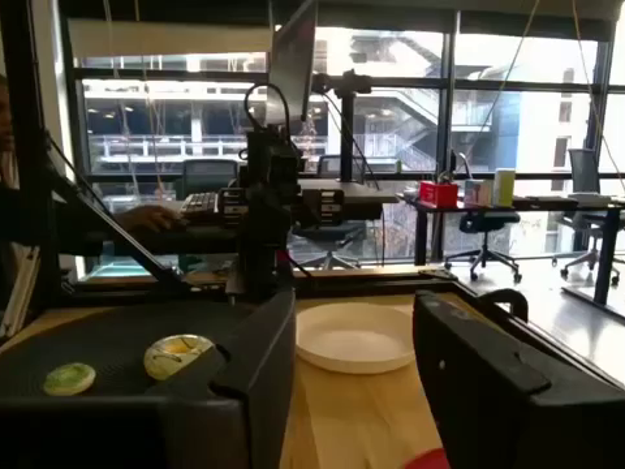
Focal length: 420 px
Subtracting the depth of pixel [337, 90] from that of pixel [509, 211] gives 0.96 meters.
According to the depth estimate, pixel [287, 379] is 0.09 meters from the camera.
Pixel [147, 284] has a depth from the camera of 0.78 meters.
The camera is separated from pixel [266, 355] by 0.07 meters.
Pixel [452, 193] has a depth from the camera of 2.52 meters.
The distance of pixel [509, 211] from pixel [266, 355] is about 2.74 meters.
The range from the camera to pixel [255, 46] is 3.02 meters.
